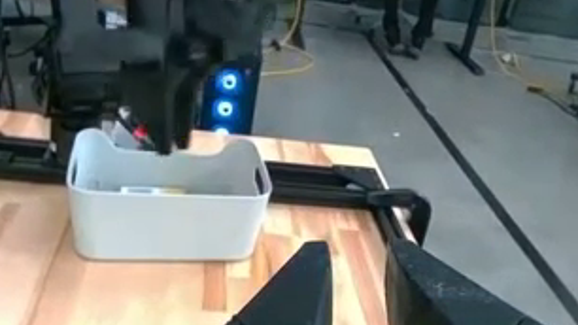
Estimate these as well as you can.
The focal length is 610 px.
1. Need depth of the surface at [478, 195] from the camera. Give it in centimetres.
About 274.4 centimetres.
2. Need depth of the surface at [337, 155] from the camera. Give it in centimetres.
About 89.3 centimetres.
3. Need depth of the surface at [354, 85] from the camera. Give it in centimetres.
About 381.6 centimetres.
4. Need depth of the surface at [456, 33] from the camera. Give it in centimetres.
About 506.8 centimetres.
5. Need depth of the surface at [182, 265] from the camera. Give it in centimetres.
About 61.8 centimetres.
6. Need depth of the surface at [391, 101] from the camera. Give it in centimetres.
About 367.6 centimetres.
